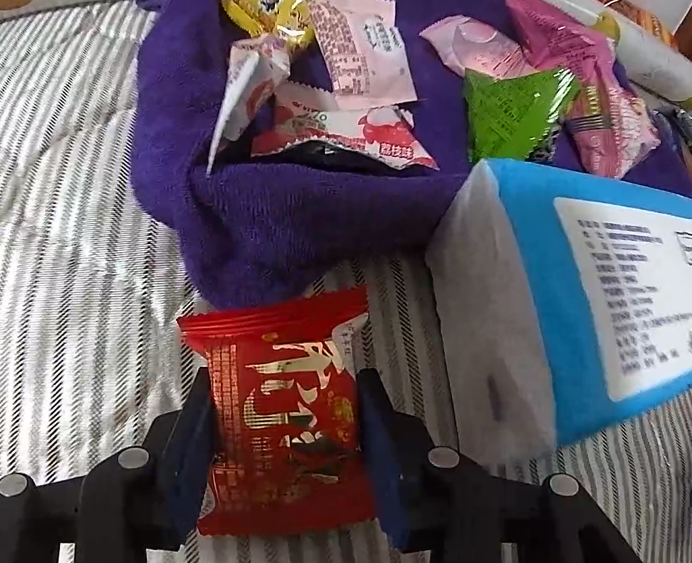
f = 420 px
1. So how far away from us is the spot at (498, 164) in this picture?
11.9 centimetres
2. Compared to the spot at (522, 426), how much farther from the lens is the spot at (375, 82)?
8.1 centimetres
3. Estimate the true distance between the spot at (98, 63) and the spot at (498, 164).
21.3 centimetres
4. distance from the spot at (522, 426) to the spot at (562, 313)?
3.2 centimetres
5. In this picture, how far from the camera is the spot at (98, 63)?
18.0 centimetres
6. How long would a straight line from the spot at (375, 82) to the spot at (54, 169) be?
15.5 centimetres
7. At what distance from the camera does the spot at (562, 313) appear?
10.0 centimetres
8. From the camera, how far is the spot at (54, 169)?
14.6 centimetres
